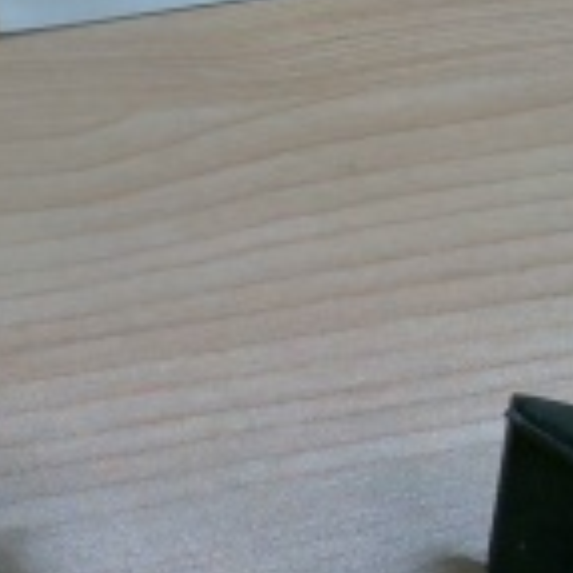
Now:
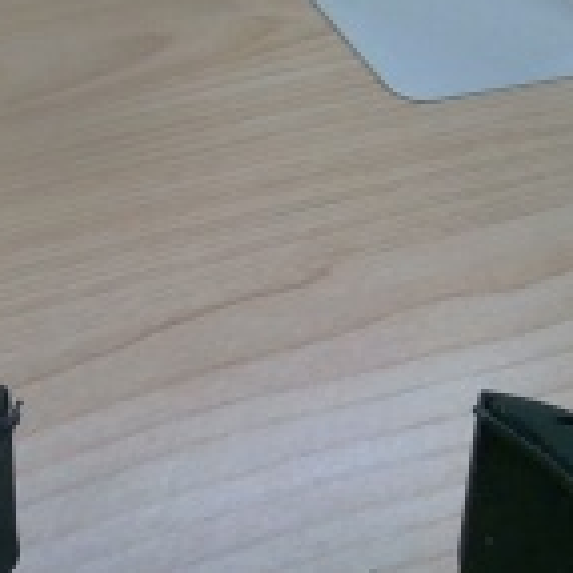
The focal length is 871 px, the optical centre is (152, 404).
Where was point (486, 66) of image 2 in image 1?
out of view
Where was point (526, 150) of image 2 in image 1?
out of view
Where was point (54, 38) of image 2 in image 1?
out of view
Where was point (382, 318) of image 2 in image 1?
out of view
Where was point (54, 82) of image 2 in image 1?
out of view
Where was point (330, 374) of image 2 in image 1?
out of view
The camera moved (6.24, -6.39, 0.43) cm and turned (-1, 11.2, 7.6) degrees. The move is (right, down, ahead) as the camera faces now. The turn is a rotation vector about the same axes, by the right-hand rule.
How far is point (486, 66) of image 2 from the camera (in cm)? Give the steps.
Match in image 1: out of view, so can't triangulate
Estimated depth ≈ 24.5 cm
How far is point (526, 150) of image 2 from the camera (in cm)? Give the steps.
Match in image 1: out of view, so can't triangulate
Estimated depth ≈ 22.4 cm
